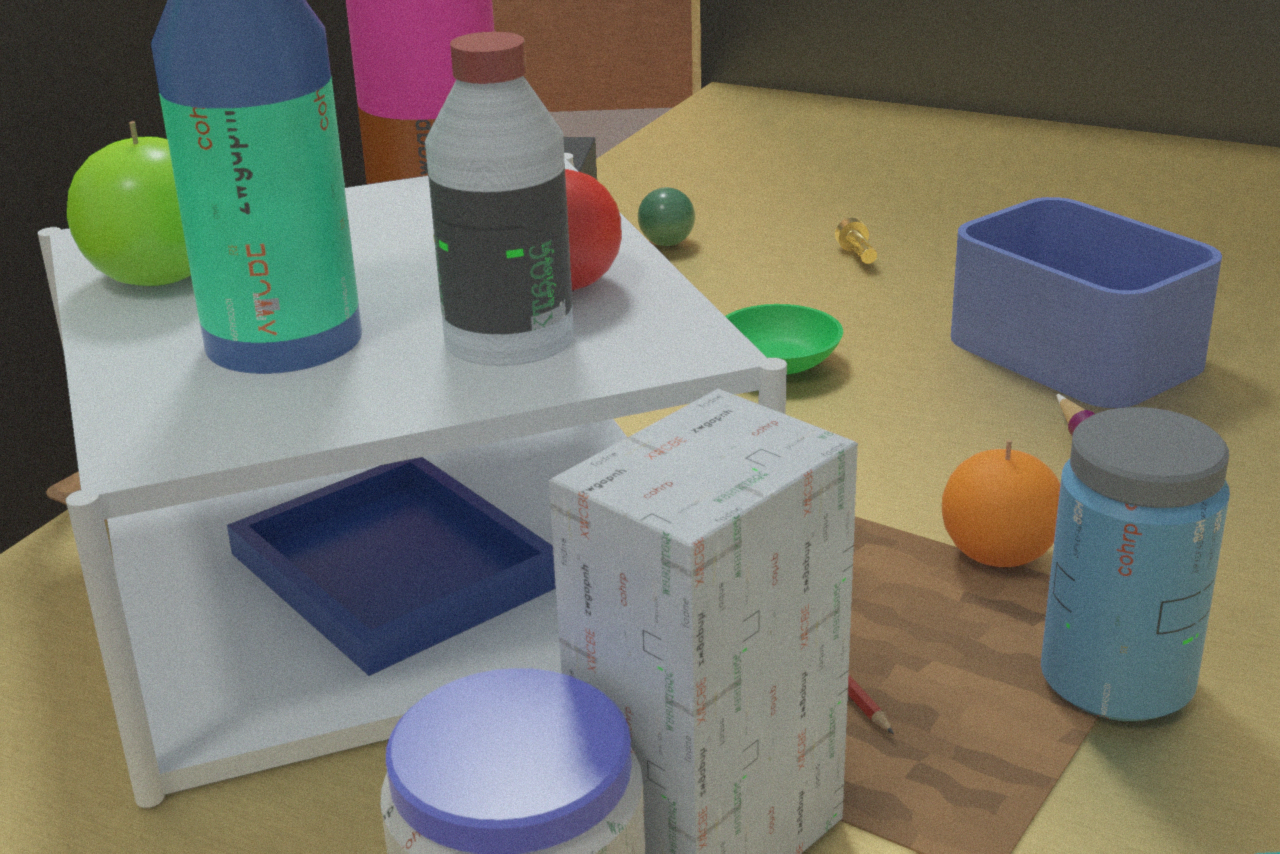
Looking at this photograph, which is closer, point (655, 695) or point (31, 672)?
point (655, 695)

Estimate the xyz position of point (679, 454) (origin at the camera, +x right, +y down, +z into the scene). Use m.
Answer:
(0.014, 0.010, 0.565)

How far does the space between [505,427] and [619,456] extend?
104 millimetres

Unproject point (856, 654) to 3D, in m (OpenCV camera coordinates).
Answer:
(0.100, 0.105, 0.749)

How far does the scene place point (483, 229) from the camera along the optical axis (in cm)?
66.4

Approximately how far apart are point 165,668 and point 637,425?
0.324 m

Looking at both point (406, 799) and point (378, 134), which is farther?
point (378, 134)

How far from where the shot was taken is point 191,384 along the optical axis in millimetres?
687

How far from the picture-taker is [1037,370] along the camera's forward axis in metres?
0.984

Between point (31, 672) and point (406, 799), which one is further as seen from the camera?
point (31, 672)

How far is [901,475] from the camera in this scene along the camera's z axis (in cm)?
89.3

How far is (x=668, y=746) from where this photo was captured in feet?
1.846

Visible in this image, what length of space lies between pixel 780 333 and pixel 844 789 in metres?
0.428

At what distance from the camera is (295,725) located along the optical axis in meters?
0.698

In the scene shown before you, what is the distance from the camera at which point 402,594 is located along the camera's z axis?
30.62 inches

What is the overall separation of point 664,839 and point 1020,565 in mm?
301

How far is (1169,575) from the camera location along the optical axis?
0.659 metres

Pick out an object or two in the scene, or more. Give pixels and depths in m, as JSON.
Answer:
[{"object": "bin", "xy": [1080, 316], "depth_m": 0.943}, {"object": "jar", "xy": [513, 770], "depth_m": 0.529}]
